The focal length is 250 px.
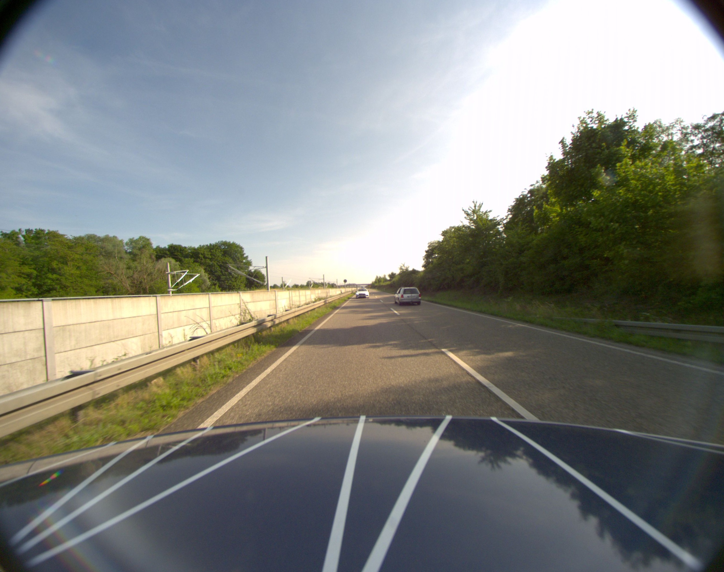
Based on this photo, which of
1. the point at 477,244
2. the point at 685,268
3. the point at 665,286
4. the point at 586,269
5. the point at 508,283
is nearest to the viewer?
the point at 685,268

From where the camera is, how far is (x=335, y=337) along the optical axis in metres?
8.61

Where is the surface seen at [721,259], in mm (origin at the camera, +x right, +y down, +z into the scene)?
(10267, -832, 7301)

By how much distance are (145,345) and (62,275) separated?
68.2m

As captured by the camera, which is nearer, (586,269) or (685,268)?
(685,268)

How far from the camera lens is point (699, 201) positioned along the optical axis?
7.44 metres

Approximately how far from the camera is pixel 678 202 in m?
8.64

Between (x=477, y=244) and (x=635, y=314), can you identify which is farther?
(x=477, y=244)

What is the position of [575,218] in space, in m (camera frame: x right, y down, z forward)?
(10.50, -3.46, 12.59)

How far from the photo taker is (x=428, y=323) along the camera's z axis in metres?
11.0

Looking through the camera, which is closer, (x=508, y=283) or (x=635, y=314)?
(x=635, y=314)

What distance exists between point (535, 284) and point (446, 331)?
1053cm

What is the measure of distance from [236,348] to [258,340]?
57 centimetres

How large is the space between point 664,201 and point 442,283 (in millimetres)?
24089

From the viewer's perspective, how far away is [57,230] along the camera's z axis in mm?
53838

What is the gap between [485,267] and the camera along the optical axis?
22.3 m

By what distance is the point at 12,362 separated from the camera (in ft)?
27.5

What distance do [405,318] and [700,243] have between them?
1008cm

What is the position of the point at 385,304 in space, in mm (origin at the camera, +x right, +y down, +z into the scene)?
(1976, 1400, 22602)

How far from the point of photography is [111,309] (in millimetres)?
11745

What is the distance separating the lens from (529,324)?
920 centimetres

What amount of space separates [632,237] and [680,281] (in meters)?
1.98

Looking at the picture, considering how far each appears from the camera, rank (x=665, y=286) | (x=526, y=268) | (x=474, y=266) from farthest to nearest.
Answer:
(x=474, y=266) → (x=526, y=268) → (x=665, y=286)
